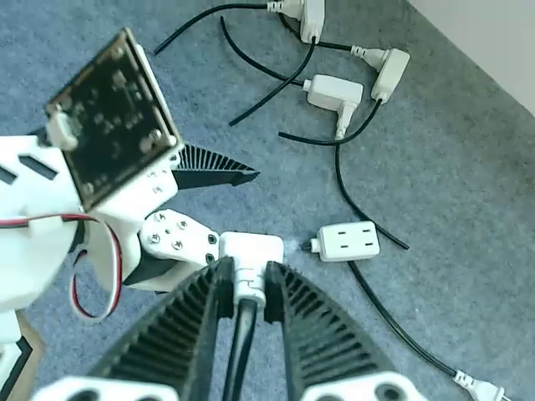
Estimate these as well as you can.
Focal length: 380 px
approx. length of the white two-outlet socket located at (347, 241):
2 inches
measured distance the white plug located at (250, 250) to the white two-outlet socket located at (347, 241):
8 inches
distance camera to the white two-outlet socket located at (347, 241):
12 inches
